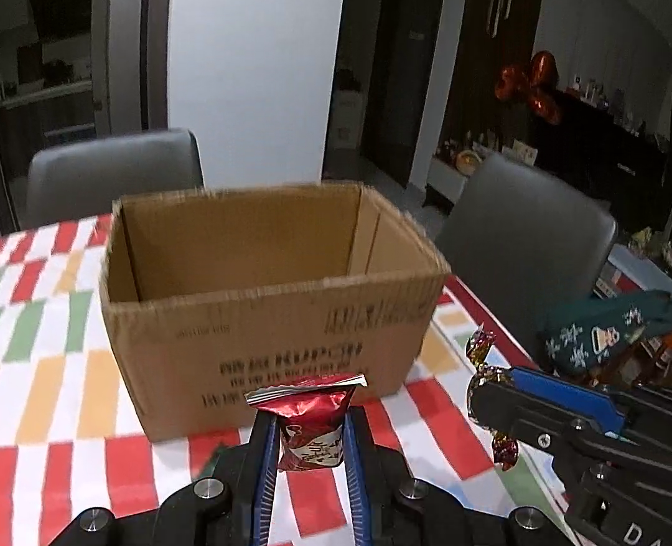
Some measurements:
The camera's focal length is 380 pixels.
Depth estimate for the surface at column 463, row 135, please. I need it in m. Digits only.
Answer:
2.45
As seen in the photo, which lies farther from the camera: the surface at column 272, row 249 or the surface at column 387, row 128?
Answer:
surface at column 387, row 128
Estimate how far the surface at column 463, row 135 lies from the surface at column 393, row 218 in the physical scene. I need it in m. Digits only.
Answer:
2.46
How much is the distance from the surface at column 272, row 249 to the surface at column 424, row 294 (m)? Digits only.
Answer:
0.17
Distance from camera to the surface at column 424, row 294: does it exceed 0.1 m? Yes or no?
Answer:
yes
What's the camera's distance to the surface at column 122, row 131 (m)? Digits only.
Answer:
1.28
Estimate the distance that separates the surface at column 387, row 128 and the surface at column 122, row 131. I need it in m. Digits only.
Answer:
2.37
